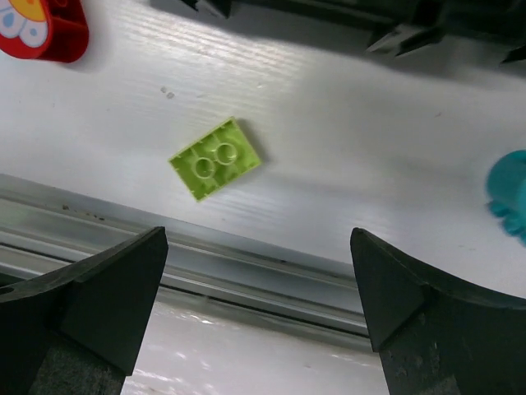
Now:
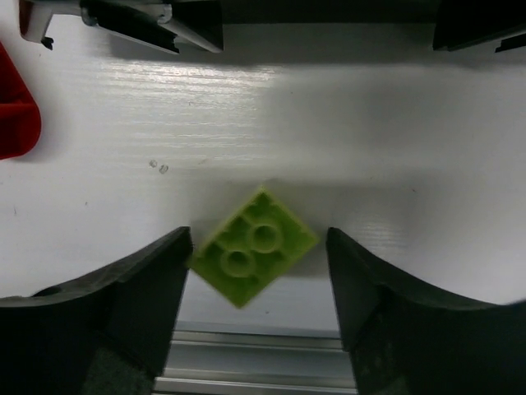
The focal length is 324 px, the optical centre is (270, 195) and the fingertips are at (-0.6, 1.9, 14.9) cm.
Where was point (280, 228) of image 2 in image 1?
[237, 149]
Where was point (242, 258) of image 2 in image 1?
[206, 165]
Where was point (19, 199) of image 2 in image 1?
[58, 95]
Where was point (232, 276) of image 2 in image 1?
[197, 176]
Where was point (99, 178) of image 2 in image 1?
[122, 93]
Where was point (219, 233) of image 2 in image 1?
[195, 143]
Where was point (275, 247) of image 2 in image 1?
[231, 162]
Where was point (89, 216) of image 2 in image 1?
[107, 118]
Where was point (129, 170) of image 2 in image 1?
[144, 91]
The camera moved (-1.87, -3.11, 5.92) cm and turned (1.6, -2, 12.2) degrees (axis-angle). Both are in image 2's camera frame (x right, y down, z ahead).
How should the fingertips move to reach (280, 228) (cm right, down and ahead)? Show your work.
In image 1: (237, 149)
Lens distortion: small
Corrected for the turn = (237, 149) rotated by (-1.6, 2, -12.2) degrees = (240, 165)
Shift in y = 165 - 228 = -63 px
Pixels from centre = 165 - 195 = -30 px
Depth = (focal length × move down - pixels from centre × move ahead) / shift = (324 × (-3.11) - (-30) × 5.92) / (-63) = (-1007.64 - (-177.6)) / (-63) = -830.04 / (-63) = 13.2 cm
Right of the camera = (x - centre x) × depth / focal length = (280 - 270) × 13.2 / 324 = 0.4 cm
Down from the camera = (y - centre y) × depth / focal length = (228 - 195) × 13.2 / 324 = 1.3 cm
From the fingertips = (right, down, depth) - fingertips = (0.4, 1.3, 13.2) - (-0.6, 1.9, 14.9) = (1.0, -0.6, -1.7) cm
Would closing now pinch that exact spot? maybe
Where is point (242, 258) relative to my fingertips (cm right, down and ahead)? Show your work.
In image 1: (206, 165)
Lens distortion: small
Corrected for the turn = (206, 165) rotated by (-1.6, 2, -12.2) degrees = (214, 187)
Shift in y = 187 - 258 = -71 px
Pixels from centre = 187 - 195 = -8 px
Depth = (focal length × move down - pixels from centre × move ahead) / shift = (324 × (-3.11) - (-8) × 5.92) / (-71) = (-1007.64 - (-47.36)) / (-71) = -960.28 / (-71) = 13.5 cm
Right of the camera = (x - centre x) × depth / focal length = (242 - 270) × 13.5 / 324 = -1.2 cm
Down from the camera = (y - centre y) × depth / focal length = (258 - 195) × 13.5 / 324 = 2.6 cm
From the fingertips = (right, down, depth) - fingertips = (-1.2, 2.6, 13.5) - (-0.6, 1.9, 14.9) = (-0.6, 0.7, -1.4) cm
Would closing now pinch that exact spot? yes
